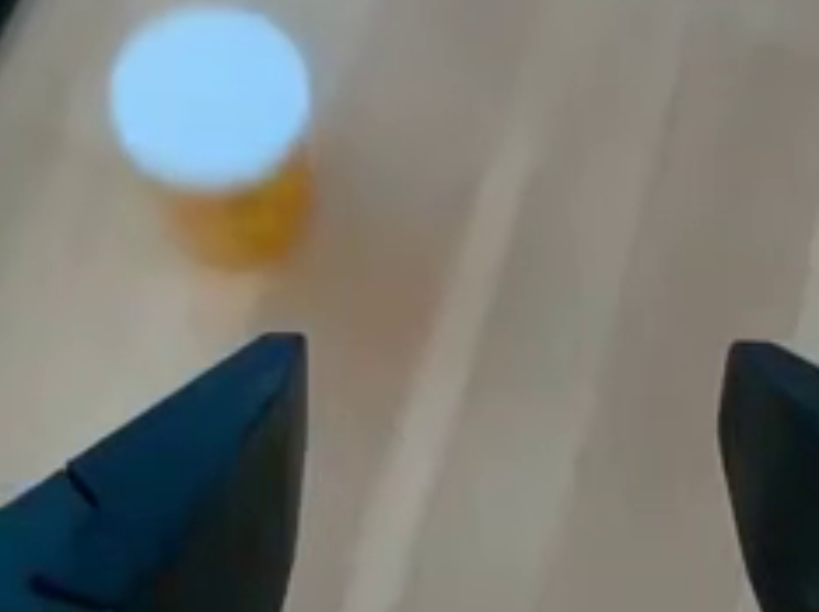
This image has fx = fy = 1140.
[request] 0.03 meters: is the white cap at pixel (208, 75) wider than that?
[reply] yes
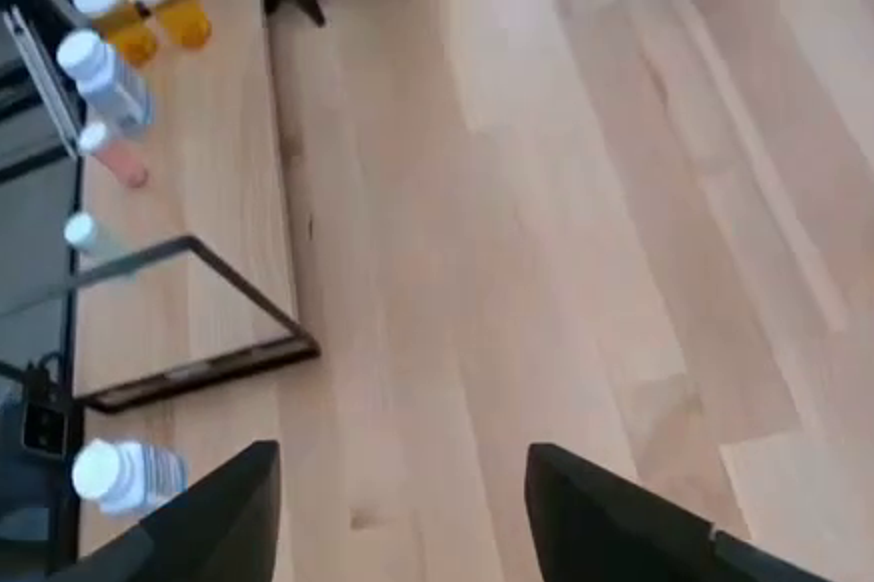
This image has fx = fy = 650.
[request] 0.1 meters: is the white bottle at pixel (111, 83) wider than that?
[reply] no
